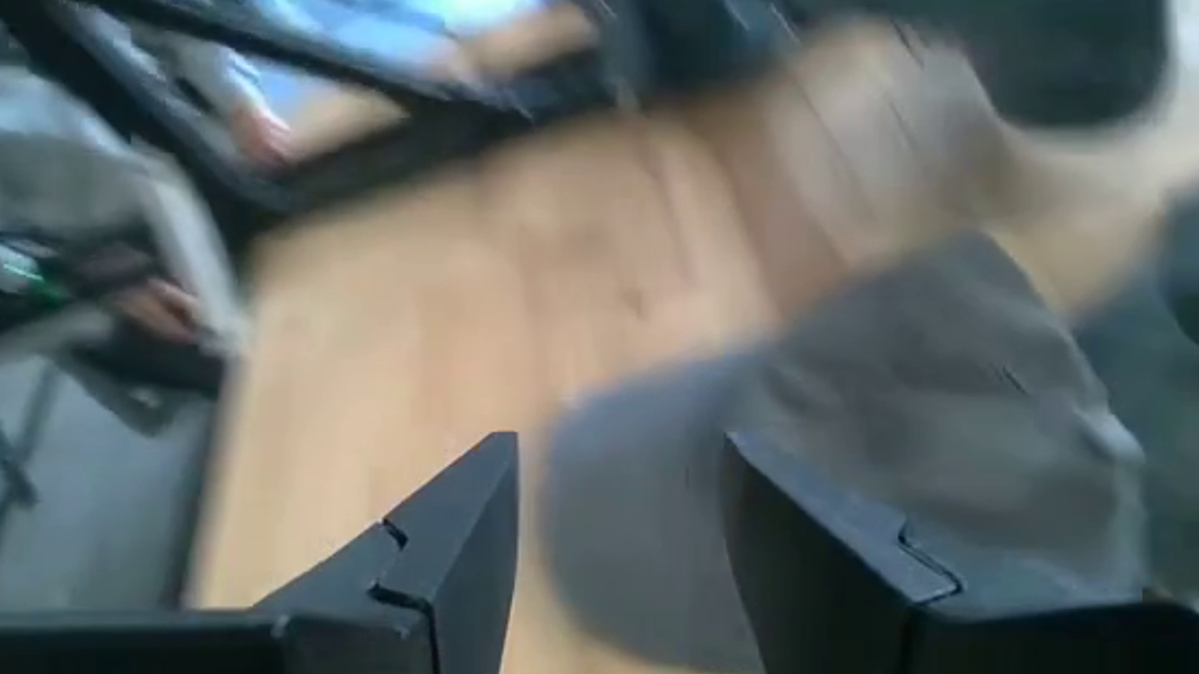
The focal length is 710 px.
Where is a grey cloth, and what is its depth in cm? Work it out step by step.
Pixel: (925, 389)
Endpoints: (541, 526), (1105, 402)
Size in the image = sqrt((1105 - 541)**2 + (526 - 402)**2) = 577 px
Real size ~ 21.5 cm
Distance from the camera = focal length * real size / size in the image = 710 * 21.5 / 577 = 26.5 cm
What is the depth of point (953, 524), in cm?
23.5
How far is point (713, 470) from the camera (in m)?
0.28
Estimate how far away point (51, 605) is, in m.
1.61
